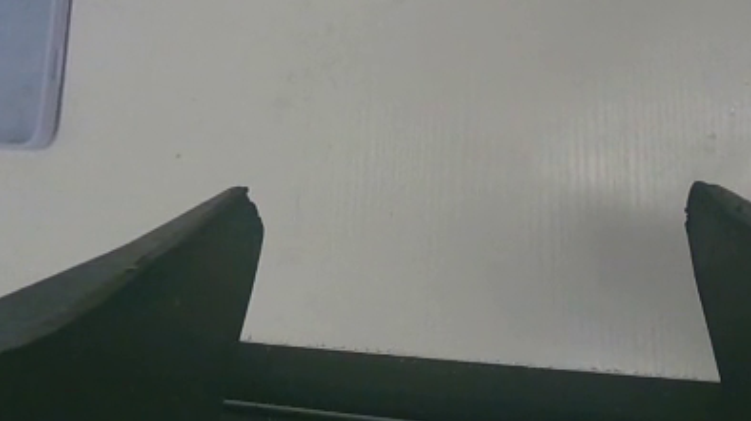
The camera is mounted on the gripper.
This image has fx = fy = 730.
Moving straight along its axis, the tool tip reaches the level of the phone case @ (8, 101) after 22 cm.
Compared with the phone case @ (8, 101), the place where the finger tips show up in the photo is lower.
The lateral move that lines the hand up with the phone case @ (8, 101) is 30 cm left.
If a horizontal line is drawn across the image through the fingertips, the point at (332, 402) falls below it.
